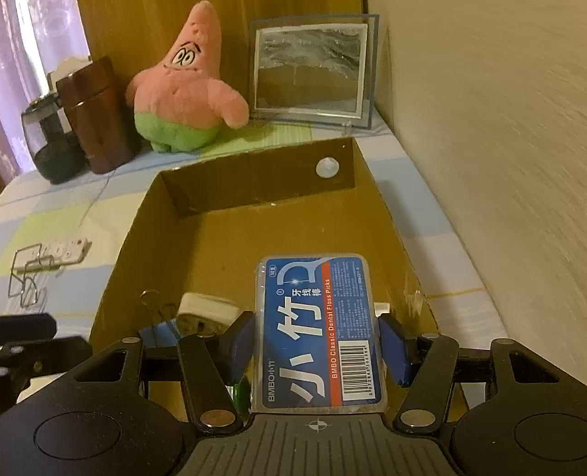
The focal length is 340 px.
1. Estimate how far from the lens point [242, 10] is.
0.47 m
2. point [164, 201] further from lens than point [206, 40]
Answer yes or no.
no
3. From where the camera sits, does point [259, 399] lie nearer than point [510, 46]? Answer yes or no.
yes
4. distance from camera to point [576, 312]?
0.14 m
5. Depth estimate for point [189, 177], please.
0.35 m
6. Give me the direct distance from point [206, 40] to point [576, 312].
0.55 m
7. What is the Euclidean distance between point [189, 177] and point [259, 399]?
0.29 m
